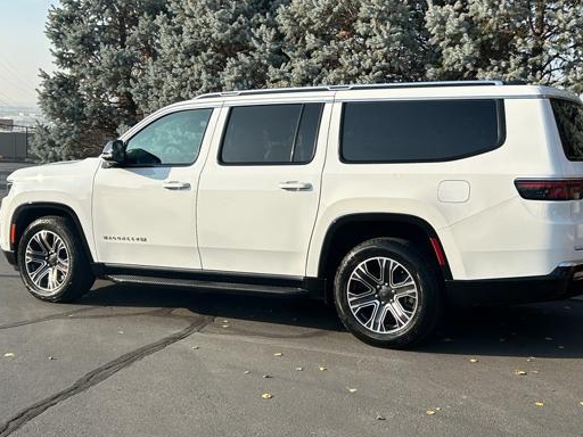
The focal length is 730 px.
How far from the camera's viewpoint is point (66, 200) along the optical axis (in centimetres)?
704

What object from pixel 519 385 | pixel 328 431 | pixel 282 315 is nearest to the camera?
pixel 328 431

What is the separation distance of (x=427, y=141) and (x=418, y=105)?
310mm

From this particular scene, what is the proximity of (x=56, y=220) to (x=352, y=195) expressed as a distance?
315 cm

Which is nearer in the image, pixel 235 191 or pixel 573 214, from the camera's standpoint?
pixel 573 214

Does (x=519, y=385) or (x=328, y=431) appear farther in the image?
(x=519, y=385)

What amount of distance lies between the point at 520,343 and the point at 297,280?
1.88 m

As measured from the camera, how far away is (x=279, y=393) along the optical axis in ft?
15.6

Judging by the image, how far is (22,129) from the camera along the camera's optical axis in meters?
63.4

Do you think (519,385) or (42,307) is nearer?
(519,385)

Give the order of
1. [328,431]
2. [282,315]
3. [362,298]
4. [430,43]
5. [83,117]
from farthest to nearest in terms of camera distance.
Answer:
[83,117] > [430,43] > [282,315] > [362,298] > [328,431]

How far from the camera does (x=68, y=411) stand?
4.46 m

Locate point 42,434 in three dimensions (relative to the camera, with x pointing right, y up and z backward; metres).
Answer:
(-1.37, -1.19, -4.11)

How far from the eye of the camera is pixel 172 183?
643 cm

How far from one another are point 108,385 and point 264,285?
5.46 ft

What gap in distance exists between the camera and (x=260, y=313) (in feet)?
22.8

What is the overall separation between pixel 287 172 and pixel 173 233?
4.04 ft

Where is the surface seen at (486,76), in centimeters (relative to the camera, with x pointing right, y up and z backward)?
(243, 176, -903)

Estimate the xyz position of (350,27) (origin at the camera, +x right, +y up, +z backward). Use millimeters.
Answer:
(856, 2781, -10663)

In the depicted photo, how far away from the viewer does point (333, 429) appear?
413 cm

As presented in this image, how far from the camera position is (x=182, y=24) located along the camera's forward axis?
12038mm

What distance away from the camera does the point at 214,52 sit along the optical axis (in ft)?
37.7

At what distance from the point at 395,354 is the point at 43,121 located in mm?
10496
